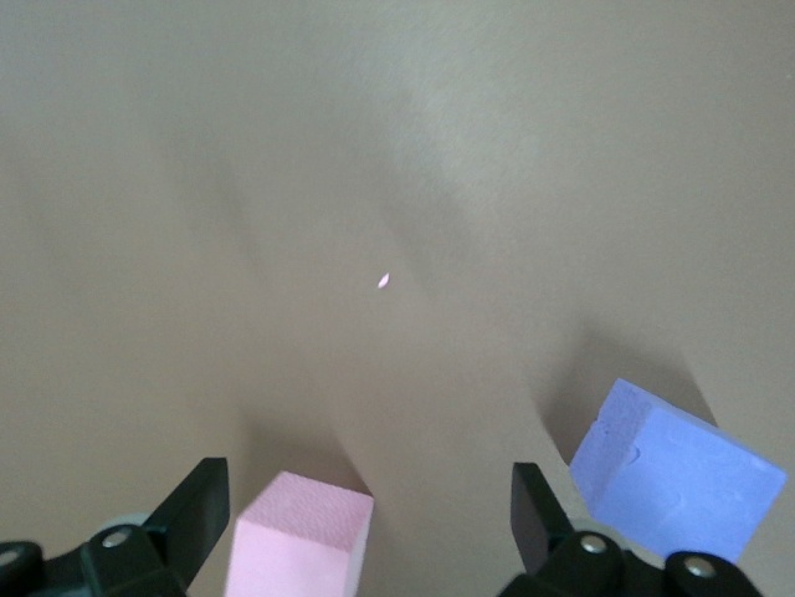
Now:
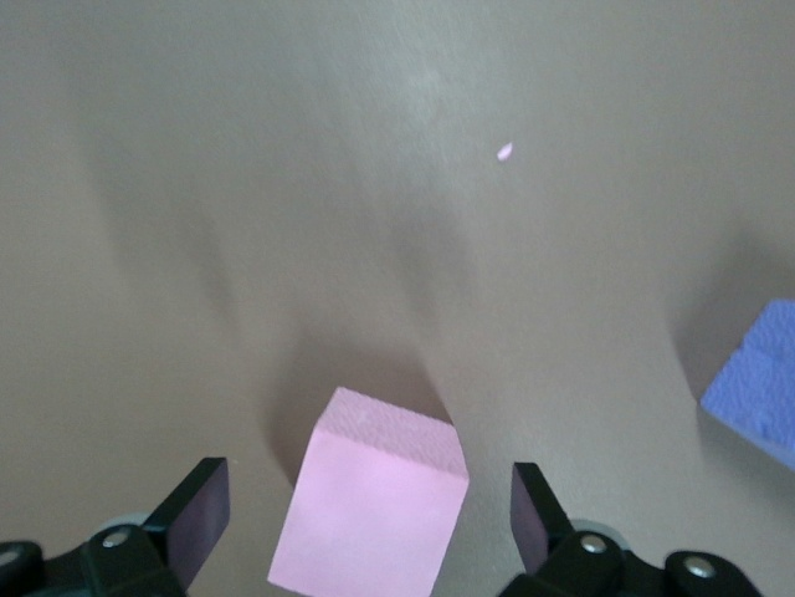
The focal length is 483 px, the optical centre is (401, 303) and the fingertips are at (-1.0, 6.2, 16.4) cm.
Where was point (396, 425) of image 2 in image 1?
[314, 505]
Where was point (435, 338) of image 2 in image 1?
[349, 424]
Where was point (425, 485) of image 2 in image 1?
[317, 557]
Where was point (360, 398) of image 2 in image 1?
[296, 480]
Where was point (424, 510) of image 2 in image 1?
[320, 576]
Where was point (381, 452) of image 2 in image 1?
[286, 534]
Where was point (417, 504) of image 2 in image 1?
[315, 571]
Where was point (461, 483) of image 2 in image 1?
[344, 554]
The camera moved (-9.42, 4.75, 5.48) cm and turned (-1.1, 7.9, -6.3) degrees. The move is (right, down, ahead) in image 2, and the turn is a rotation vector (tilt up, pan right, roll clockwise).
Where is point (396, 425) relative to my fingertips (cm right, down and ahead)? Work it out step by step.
In image 1: (314, 505)
Lens distortion: small
Corrected for the turn = (314, 505) rotated by (1.1, -7.9, 6.3) degrees = (222, 487)
Disparity in x = 222 − 396 = -174 px
Pixels from centre = 222 − 401 = -179 px
Depth = (focal length × move right − pixels from centre × move ahead) ÷ disparity = (483 × (-9.42) − (-179) × 5.48) ÷ (-174) = (-4549.86 − (-980.92)) ÷ (-174) = -3568.94 ÷ (-174) = 20.5 cm
Right of the camera = (x − centre x) × depth ÷ focal length = (396 − 401) × 20.5 ÷ 483 = -0.2 cm
Down from the camera = (y − centre y) × depth ÷ focal length = (425 − 303) × 20.5 ÷ 483 = 5.2 cm
Offset = (right, down, depth) − fingertips = (-0.2, 5.2, 20.5) − (-1.0, 6.2, 16.4) = (0.8, -1.0, 4.1) cm
Is that point where the fingertips would close? no
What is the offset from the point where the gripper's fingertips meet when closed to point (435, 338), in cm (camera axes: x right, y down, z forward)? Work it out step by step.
In image 1: (349, 424)
Lens distortion: small
Corrected for the turn = (349, 424) rotated by (1.1, -7.9, 6.3) degrees = (268, 407)
Disparity in x = 268 − 435 = -167 px
Pixels from centre = 268 − 401 = -133 px
Depth = (focal length × move right − pixels from centre × move ahead) ÷ disparity = (483 × (-9.42) − (-133) × 5.48) ÷ (-167) = (-4549.86 − (-728.84)) ÷ (-167) = -3821.02 ÷ (-167) = 22.9 cm
Right of the camera = (x − centre x) × depth ÷ focal length = (435 − 401) × 22.9 ÷ 483 = 1.6 cm
Down from the camera = (y − centre y) × depth ÷ focal length = (338 − 303) × 22.9 ÷ 483 = 1.7 cm
Offset = (right, down, depth) − fingertips = (1.6, 1.7, 22.9) − (-1.0, 6.2, 16.4) = (2.6, -4.5, 6.5) cm
Is that point where the fingertips would close? no
